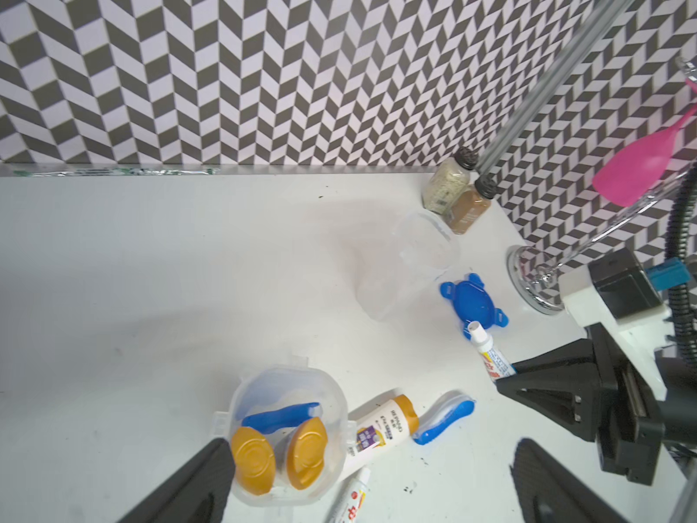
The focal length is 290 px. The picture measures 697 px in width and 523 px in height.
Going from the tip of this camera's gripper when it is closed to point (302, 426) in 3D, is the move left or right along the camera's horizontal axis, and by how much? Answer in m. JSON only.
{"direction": "left", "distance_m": 0.034}

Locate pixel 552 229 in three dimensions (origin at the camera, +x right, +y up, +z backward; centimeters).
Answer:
(47.6, 6.8, -67.1)

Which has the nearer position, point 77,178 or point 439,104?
point 77,178

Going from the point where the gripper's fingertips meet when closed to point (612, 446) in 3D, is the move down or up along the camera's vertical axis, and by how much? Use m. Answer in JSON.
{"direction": "down", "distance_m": 0.068}

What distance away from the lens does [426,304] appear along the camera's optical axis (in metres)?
0.460

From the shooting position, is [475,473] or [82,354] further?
[475,473]

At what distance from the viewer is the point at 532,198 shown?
0.698 m

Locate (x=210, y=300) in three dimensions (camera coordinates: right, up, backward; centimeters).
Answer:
(-15.9, -4.4, -34.3)

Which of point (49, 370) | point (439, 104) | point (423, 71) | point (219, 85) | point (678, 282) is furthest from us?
point (439, 104)

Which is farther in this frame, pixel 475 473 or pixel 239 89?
pixel 239 89

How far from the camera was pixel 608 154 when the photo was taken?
570 millimetres

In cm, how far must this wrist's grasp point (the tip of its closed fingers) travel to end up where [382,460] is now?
27.3

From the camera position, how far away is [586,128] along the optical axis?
0.594m

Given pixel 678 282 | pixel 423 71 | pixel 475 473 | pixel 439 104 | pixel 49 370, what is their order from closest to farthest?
pixel 678 282, pixel 49 370, pixel 475 473, pixel 423 71, pixel 439 104

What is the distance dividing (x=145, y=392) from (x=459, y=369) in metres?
0.383

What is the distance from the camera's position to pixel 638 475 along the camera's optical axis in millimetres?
183

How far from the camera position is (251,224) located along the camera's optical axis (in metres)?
0.422

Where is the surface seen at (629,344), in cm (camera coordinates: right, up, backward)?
(18.3, -5.0, -18.0)

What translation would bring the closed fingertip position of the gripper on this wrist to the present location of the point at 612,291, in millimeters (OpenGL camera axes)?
(161, 39, -84)

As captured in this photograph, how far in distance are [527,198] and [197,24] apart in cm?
70.8

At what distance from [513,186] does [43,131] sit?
0.845 metres

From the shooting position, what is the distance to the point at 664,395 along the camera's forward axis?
0.589 feet

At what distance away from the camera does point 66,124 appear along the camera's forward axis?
35.4cm

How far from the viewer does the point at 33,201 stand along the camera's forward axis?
337mm

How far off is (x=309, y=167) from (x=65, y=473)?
471mm

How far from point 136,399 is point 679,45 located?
2.927ft

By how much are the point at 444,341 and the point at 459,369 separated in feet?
0.135
